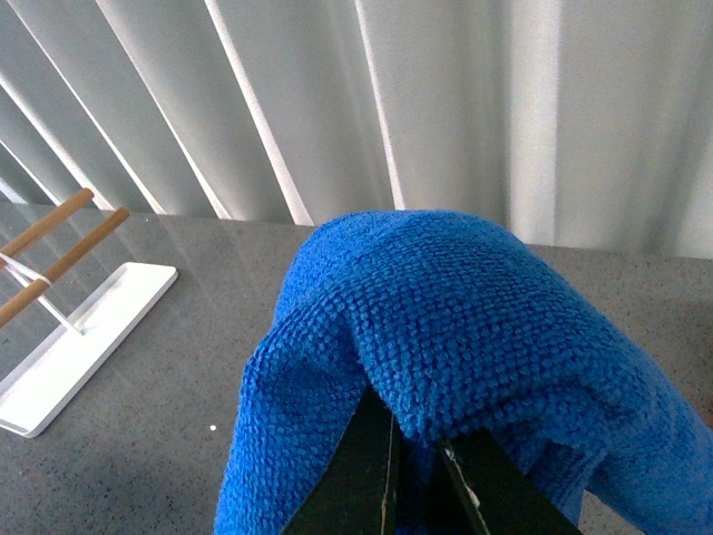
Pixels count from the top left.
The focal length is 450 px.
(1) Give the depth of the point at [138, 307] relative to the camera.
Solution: 22.4 in
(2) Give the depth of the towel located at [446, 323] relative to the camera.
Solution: 3.0 in
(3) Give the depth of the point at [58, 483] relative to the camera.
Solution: 15.9 in
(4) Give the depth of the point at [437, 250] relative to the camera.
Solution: 3.6 in
